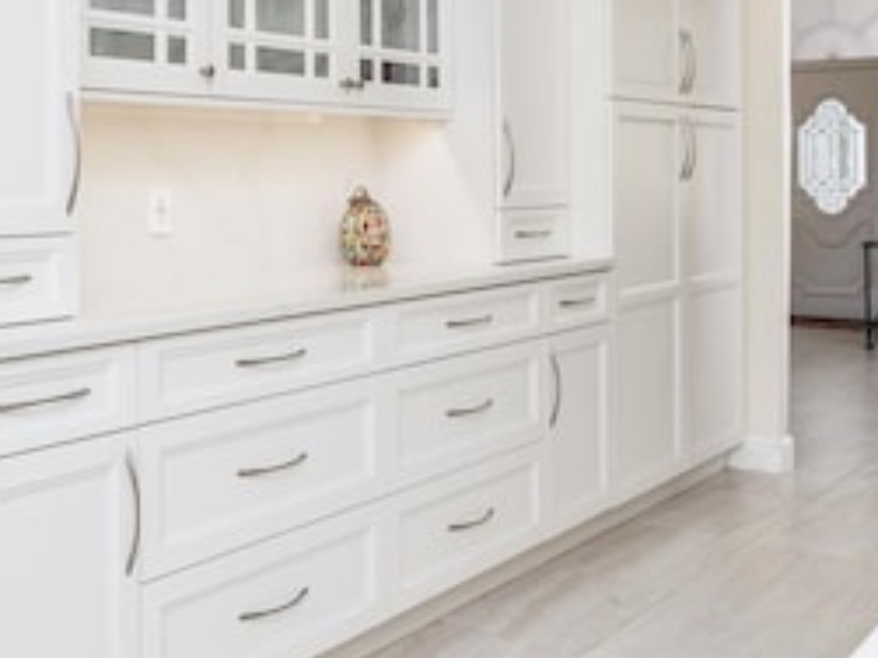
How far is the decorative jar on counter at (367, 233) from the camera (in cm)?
369.1
